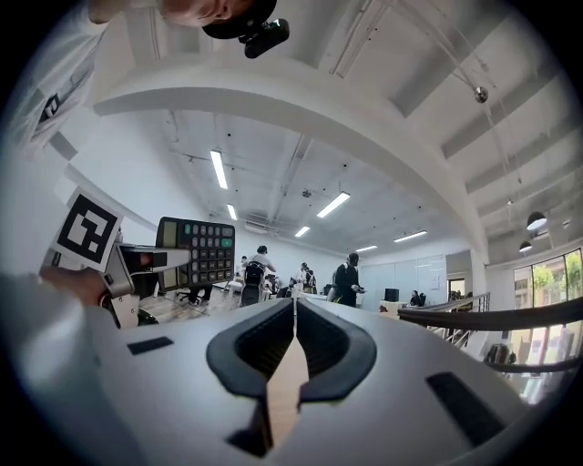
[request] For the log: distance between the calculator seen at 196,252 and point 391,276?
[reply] They're about 6.57 metres apart.
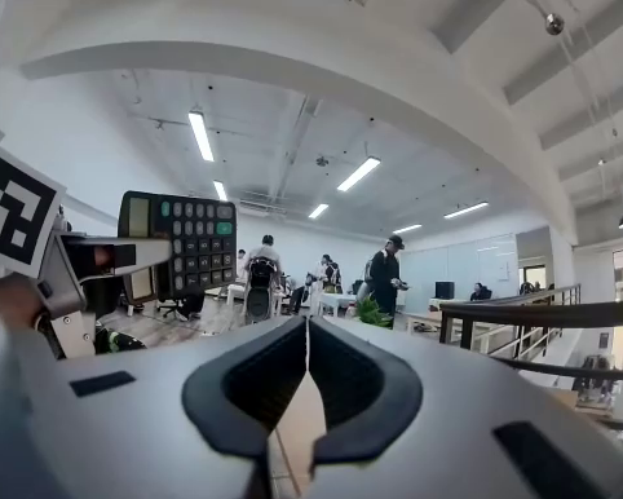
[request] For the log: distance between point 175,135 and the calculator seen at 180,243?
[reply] They're about 4.63 metres apart.
